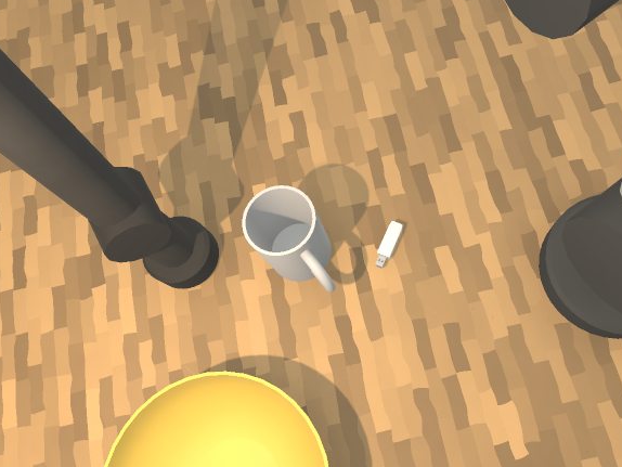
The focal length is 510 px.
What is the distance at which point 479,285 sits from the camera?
1.648 ft

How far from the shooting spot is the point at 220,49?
65.6 cm

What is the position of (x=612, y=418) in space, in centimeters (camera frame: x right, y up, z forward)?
(28.1, -17.2, 44.0)

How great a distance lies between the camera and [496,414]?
46.0 cm

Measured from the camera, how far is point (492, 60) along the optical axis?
22.99 inches

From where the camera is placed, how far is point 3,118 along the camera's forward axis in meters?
0.290

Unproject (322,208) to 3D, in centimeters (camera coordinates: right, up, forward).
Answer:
(1.4, 2.7, 56.1)

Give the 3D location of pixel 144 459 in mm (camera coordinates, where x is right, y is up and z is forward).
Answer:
(-153, -210, 476)

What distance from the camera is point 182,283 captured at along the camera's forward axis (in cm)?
53.5

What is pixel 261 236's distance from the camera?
51.4 centimetres

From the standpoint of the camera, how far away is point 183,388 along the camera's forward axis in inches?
18.46

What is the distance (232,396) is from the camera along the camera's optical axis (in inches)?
19.13
